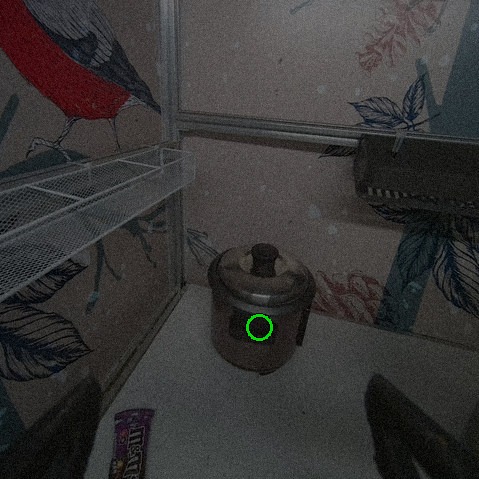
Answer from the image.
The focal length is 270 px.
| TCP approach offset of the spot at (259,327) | 0.270 m |
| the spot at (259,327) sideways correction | 0.048 m right |
